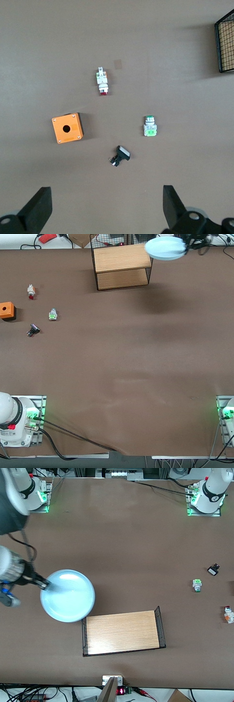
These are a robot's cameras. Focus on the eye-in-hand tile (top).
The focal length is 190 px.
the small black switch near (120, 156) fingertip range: 44.5 cm
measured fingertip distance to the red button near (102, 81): 44.5 cm
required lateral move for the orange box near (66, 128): left
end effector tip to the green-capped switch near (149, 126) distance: 44.6 cm
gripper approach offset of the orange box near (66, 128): 39.3 cm
